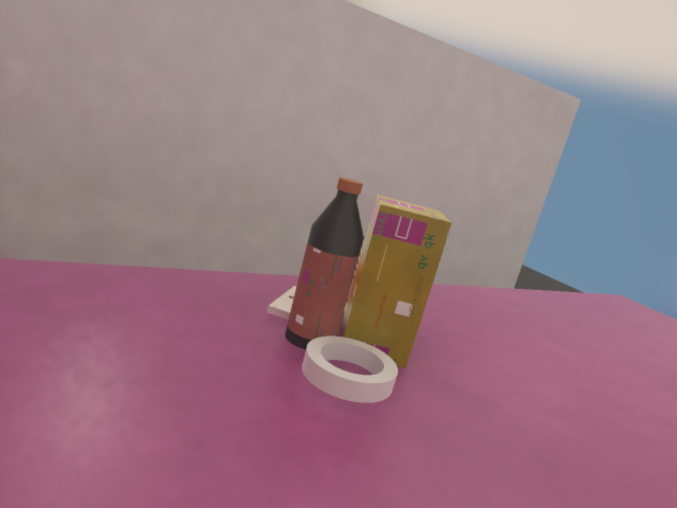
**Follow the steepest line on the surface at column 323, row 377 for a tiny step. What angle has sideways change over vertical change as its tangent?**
approximately 0 deg

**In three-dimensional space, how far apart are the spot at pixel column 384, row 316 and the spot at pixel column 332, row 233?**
approximately 13 cm

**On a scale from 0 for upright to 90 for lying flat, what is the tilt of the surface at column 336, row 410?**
approximately 90 deg

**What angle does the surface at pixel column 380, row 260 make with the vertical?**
approximately 0 deg

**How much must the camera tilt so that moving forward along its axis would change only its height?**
approximately 76 deg

